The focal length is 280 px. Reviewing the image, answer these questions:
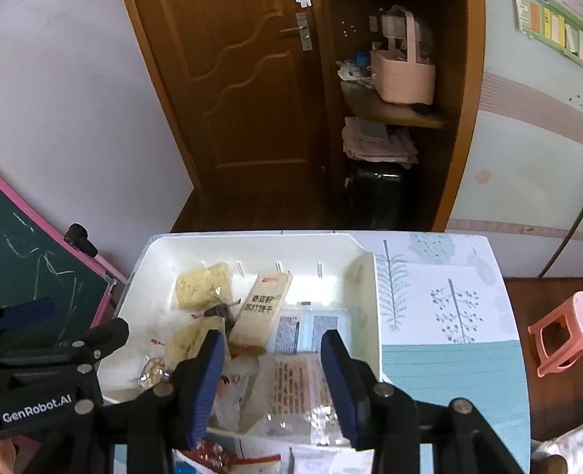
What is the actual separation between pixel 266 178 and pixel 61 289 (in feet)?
4.217

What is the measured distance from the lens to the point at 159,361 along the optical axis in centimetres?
30.1

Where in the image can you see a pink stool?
(568, 331)

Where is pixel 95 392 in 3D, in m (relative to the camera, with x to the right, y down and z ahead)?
(-0.078, 0.061, 0.076)

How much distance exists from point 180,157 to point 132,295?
1.364 meters

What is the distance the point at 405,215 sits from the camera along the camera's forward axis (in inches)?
45.89

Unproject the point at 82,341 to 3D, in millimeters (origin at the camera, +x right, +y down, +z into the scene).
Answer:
(-107, 51, 103)

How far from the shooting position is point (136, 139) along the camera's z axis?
109.7 cm

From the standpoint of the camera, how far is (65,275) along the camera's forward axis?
48.8 centimetres

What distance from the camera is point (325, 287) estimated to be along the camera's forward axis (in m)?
0.386

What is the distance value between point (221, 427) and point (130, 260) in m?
1.085

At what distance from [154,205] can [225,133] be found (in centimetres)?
54.1

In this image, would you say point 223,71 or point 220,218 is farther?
point 220,218

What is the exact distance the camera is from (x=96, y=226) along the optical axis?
2.902 ft

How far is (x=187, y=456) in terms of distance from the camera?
22.3cm

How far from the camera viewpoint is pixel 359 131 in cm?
108.8

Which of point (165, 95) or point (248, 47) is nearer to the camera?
point (248, 47)

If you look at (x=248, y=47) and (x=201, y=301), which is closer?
(x=201, y=301)
